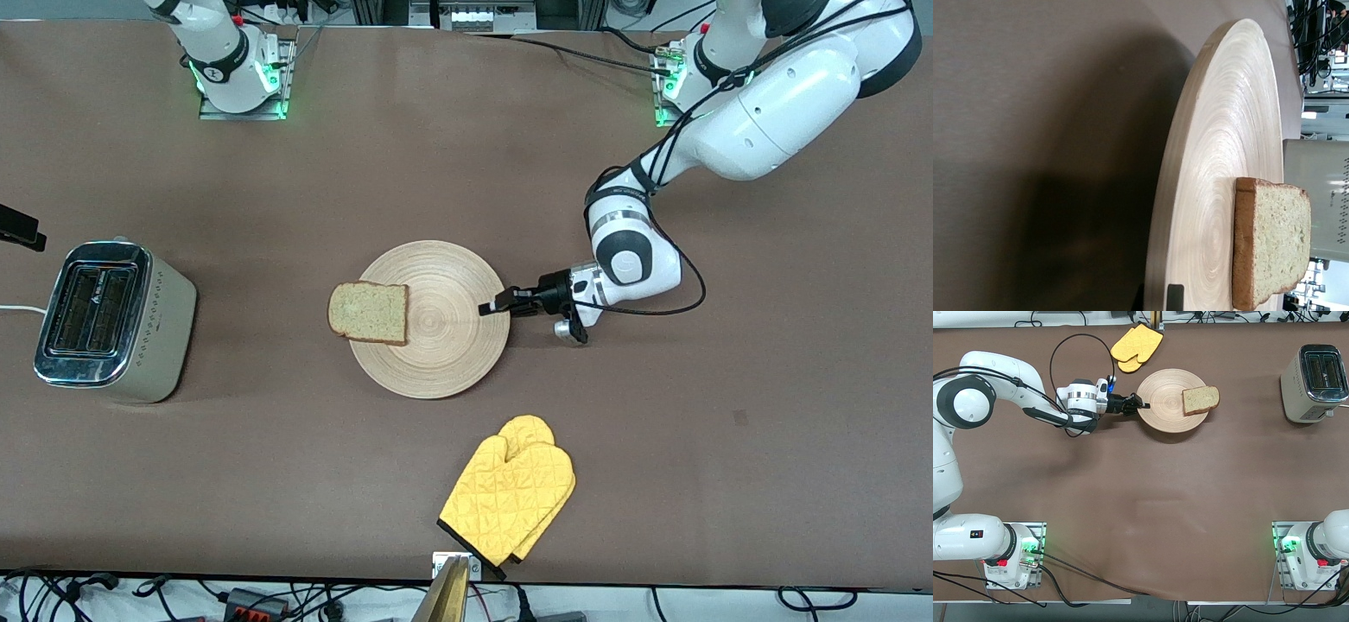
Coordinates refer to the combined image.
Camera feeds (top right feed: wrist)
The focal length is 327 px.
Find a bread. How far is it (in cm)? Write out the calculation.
Location: (1271, 244)
Endpoints: (1269, 298), (1274, 183)
Apparent span = sqrt((1274 - 1269)^2 + (298 - 183)^2) = 115 px
Actual span ≈ 10.5 cm
Distance from the camera = focal length * actual span / apparent span = 327 * 10.5 / 115 = 29.9 cm
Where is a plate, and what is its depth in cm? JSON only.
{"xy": [1221, 143], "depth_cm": 23.3}
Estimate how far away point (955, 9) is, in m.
0.093
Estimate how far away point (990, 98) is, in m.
0.105
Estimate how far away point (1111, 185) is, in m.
0.168
